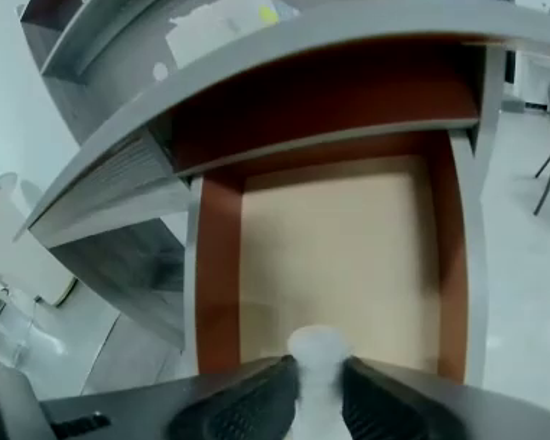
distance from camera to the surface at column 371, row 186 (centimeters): 16.6
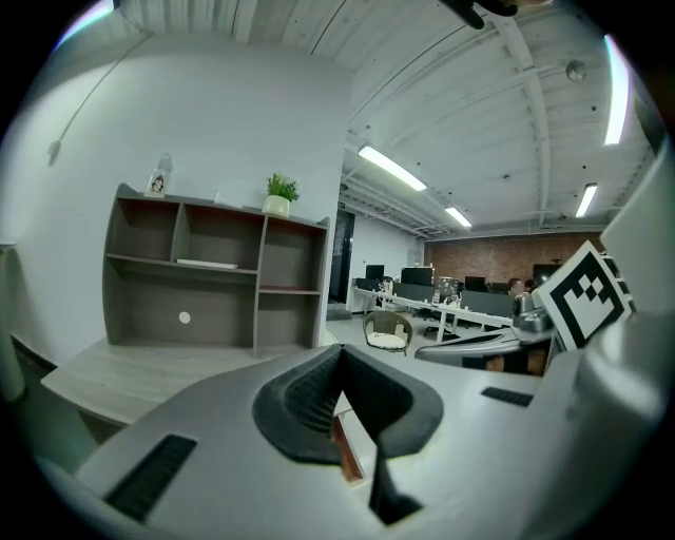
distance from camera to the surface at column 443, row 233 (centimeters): 449.4
